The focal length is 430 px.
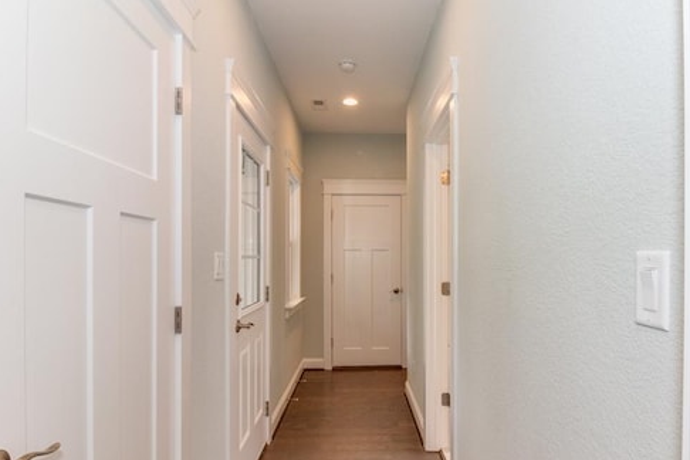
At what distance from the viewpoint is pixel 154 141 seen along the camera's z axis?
1.37 metres

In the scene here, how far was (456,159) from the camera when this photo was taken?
1856 mm

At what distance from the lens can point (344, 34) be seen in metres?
2.74

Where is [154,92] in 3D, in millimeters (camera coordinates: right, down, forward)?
(-567, -407, 1369)

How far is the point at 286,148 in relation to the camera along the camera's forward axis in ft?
12.2

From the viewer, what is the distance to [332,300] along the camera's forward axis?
493 cm

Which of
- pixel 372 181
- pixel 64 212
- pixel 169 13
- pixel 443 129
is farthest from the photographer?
pixel 372 181

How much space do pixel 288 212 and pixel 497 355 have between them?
300 cm

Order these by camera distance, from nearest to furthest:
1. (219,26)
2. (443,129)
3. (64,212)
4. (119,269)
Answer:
(64,212), (119,269), (219,26), (443,129)

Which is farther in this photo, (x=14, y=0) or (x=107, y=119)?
(x=107, y=119)

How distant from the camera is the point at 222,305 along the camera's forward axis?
6.32 feet

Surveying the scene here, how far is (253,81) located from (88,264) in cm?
178

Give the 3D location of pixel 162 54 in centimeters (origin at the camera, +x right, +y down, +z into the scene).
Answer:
(-56, -54, 141)

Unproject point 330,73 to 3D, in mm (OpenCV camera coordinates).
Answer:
(-100, -1164, 3311)

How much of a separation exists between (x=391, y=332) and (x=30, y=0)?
4458 mm

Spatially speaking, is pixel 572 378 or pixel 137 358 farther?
pixel 137 358

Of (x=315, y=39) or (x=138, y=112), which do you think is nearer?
(x=138, y=112)

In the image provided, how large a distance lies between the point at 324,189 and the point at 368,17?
8.49ft

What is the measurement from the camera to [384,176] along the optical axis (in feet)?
16.4

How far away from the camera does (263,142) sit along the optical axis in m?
2.89

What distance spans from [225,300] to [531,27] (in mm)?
1562

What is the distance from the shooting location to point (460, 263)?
1801 mm

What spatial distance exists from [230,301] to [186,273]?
519 millimetres
